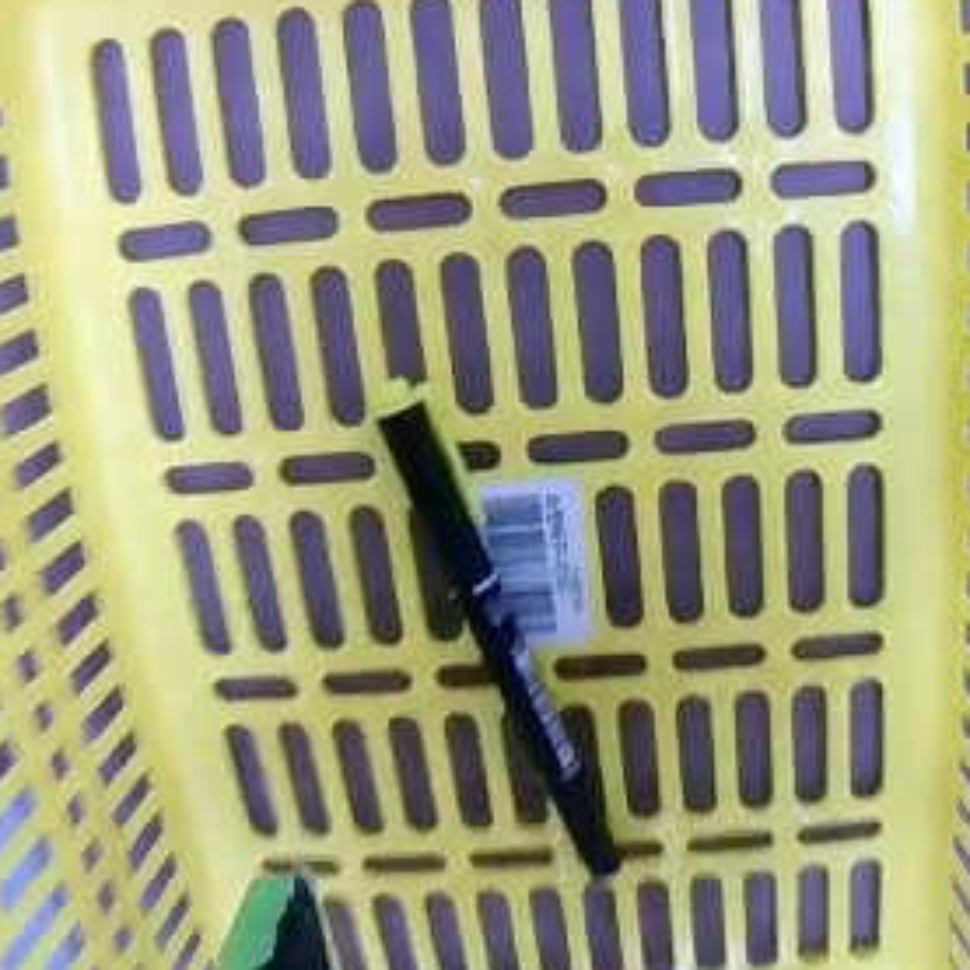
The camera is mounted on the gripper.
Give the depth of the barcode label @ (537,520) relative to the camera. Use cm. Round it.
28 cm
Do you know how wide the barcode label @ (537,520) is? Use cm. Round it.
2 cm
